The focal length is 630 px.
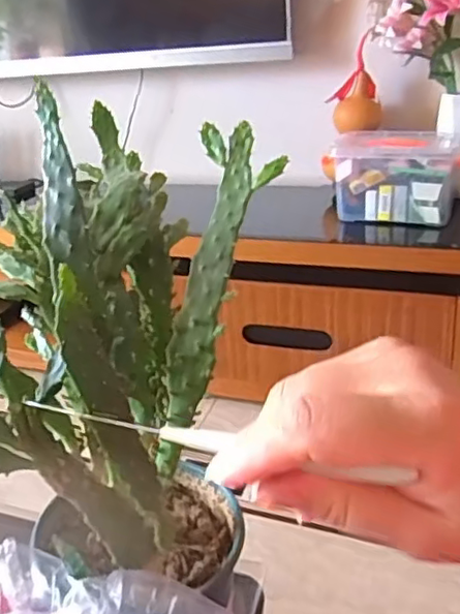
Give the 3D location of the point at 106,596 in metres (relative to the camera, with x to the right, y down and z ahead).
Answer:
(-0.065, 0.151, 0.343)

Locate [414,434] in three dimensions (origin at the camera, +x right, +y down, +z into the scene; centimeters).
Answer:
(5.9, 4.0, 21.6)

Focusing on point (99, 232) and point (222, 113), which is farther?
point (222, 113)

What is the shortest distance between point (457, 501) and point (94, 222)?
9.60 inches

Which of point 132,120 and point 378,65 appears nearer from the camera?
point 378,65

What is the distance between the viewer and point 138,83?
5.490 ft

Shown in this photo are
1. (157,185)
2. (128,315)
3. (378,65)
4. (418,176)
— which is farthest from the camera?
(378,65)

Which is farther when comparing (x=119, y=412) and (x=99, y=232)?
(x=99, y=232)

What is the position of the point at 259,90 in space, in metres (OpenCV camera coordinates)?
(0.077, -0.560, 1.592)

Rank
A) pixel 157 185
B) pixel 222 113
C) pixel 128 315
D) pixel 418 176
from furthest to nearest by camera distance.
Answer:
pixel 222 113, pixel 418 176, pixel 157 185, pixel 128 315

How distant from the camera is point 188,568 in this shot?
410mm

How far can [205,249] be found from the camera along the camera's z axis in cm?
36.5

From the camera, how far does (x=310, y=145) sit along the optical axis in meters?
1.615

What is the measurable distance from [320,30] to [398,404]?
1521 millimetres

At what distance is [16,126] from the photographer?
6.149 ft

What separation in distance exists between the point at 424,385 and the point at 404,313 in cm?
111.0

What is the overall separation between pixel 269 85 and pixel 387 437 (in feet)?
4.877

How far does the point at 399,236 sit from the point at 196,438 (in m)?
1.190

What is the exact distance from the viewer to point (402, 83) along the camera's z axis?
58.44 inches

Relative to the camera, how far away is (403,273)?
1275 mm

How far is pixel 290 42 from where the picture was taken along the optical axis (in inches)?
58.76

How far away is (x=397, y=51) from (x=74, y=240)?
1311mm

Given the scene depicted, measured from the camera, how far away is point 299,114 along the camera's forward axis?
1581 mm
